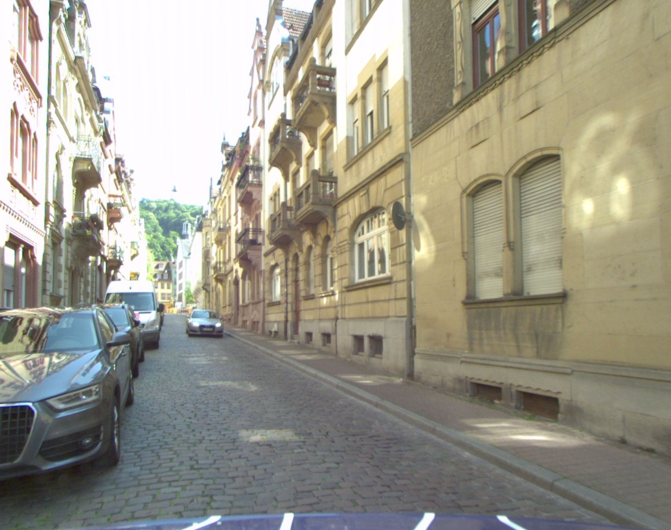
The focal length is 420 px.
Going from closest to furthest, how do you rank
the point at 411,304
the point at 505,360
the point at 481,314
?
1. the point at 505,360
2. the point at 481,314
3. the point at 411,304

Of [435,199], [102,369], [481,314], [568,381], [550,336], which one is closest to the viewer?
[102,369]

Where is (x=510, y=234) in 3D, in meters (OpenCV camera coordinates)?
(2.49, -0.41, 6.47)

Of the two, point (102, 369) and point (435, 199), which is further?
point (435, 199)

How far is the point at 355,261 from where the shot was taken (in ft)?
38.8

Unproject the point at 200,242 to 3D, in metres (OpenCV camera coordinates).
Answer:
(-19.63, -3.09, 58.54)

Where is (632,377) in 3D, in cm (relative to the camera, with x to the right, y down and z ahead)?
(317, 124, 479)

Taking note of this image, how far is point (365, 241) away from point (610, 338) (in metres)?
6.90

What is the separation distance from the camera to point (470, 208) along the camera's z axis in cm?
746

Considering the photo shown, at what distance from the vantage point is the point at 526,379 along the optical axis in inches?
235

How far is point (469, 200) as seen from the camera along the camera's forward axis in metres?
7.50

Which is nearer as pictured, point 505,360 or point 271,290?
point 505,360

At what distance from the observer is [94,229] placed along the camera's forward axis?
17914mm

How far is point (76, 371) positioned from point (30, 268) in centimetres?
1140

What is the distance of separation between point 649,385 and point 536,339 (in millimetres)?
1449

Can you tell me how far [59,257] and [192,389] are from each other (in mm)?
11525

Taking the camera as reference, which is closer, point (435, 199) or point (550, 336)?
point (550, 336)

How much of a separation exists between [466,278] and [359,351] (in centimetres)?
456

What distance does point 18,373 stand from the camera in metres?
3.54

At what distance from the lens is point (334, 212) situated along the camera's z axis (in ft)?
41.9

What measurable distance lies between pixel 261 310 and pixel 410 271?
14067mm

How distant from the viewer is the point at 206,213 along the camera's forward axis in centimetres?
5661

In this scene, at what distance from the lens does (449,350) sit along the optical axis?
24.9 ft
